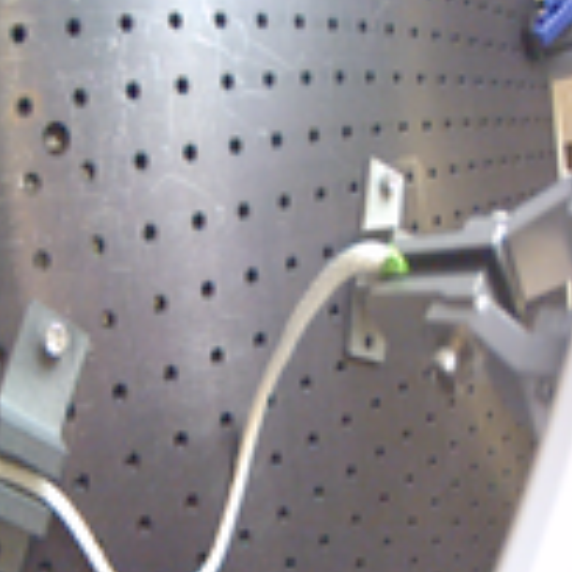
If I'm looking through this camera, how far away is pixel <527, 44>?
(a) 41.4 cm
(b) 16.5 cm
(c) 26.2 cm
a
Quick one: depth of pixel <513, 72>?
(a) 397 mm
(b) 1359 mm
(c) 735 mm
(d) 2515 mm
a
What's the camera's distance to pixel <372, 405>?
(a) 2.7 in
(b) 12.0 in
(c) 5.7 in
b
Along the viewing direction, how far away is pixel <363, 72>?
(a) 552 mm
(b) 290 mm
b
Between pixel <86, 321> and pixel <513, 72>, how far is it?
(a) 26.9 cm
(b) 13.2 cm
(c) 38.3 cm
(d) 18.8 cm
c
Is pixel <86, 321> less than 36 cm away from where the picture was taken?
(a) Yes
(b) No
a
